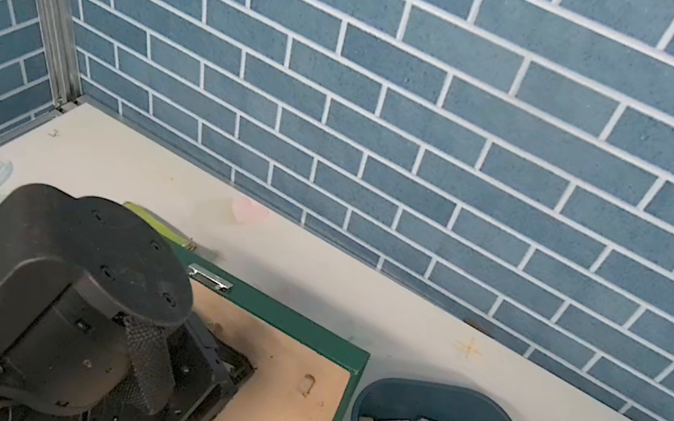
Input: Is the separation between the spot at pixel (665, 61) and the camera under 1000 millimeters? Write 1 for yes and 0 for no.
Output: 1
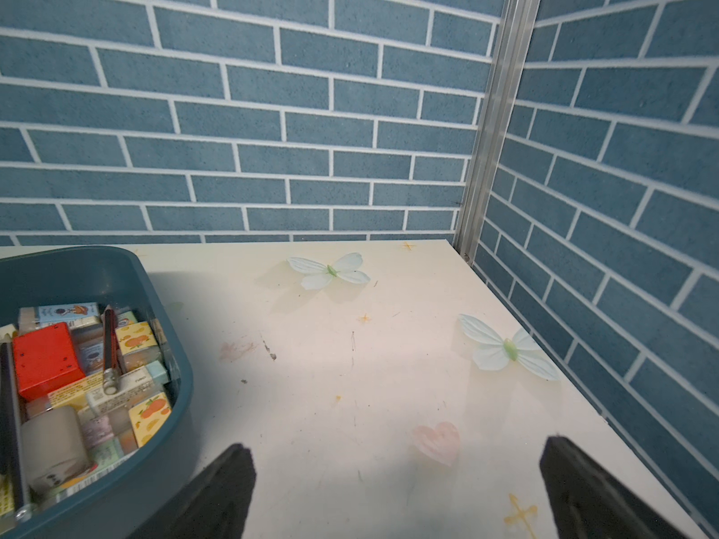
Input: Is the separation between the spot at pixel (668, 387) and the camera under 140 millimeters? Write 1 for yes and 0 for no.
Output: 0
